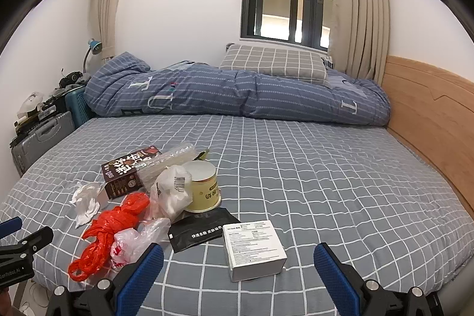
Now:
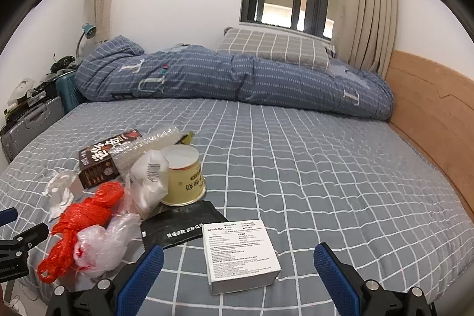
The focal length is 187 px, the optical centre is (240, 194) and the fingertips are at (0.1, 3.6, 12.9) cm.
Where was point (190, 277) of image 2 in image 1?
[213, 268]
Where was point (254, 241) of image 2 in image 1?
[264, 236]
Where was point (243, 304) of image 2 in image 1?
[257, 289]
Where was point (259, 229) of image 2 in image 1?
[268, 227]
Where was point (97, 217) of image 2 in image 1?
[128, 223]
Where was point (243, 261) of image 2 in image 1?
[257, 251]
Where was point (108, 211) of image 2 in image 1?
[135, 218]
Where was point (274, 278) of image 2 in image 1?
[281, 267]
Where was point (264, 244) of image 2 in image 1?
[272, 239]
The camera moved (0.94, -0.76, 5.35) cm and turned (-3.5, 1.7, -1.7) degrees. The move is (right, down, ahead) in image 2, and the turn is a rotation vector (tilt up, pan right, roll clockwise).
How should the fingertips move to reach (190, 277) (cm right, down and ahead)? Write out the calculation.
Same point in image 1: (213, 268)
Lens distortion: too large to triangulate
Depth ~ 18.7 cm
Right of the camera ~ -5.6 cm
Down from the camera ~ 9.2 cm
From the fingertips = (right, down, depth) - fingertips = (-5.6, 9.2, 18.7) - (0.1, 3.6, 12.9) = (-5.7, 5.6, 5.8) cm
Between the fingers? no
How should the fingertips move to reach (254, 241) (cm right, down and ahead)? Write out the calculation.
Same point in image 1: (264, 236)
Lens distortion: small
Corrected for the turn = (264, 236) rotated by (3.5, -1.7, 1.7) degrees = (257, 225)
Disparity in y = 225 - 241 = -16 px
Pixels from centre = 225 - 194 = 31 px
Depth = (focal length * move down - pixels from centre * move ahead) / disparity = (187 * (-0.76) - 31 * 5.35) / (-16) = (-142.12 - 165.85) / (-16) = -307.97 / (-16) = 19.2 cm
Right of the camera = (x - centre x) * depth / focal length = (254 - 240) * 19.2 / 187 = 1.4 cm
Down from the camera = (y - centre y) * depth / focal length = (241 - 194) * 19.2 / 187 = 4.8 cm
From the fingertips = (right, down, depth) - fingertips = (1.4, 4.8, 19.2) - (0.1, 3.6, 12.9) = (1.3, 1.2, 6.3) cm
Between the fingers? no
